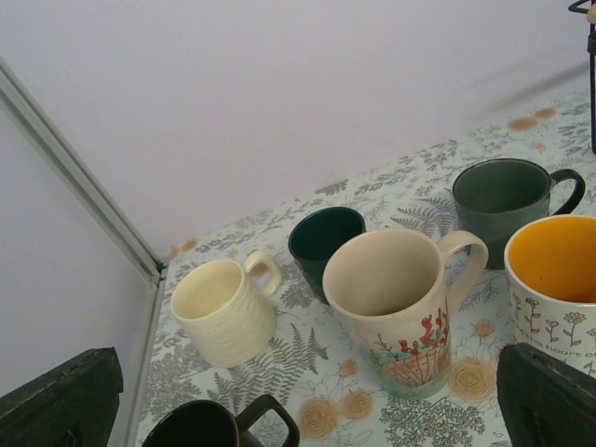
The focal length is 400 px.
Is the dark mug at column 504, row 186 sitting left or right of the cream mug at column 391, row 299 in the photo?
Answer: Right
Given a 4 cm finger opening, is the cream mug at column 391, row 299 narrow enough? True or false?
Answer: False
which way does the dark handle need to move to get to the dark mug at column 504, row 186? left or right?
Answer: Right
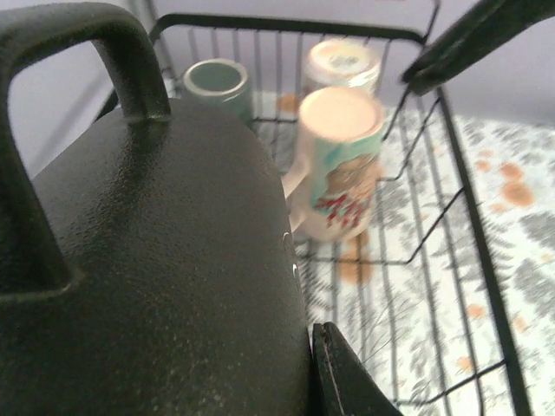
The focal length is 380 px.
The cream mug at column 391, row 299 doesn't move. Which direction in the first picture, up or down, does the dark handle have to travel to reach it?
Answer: Up
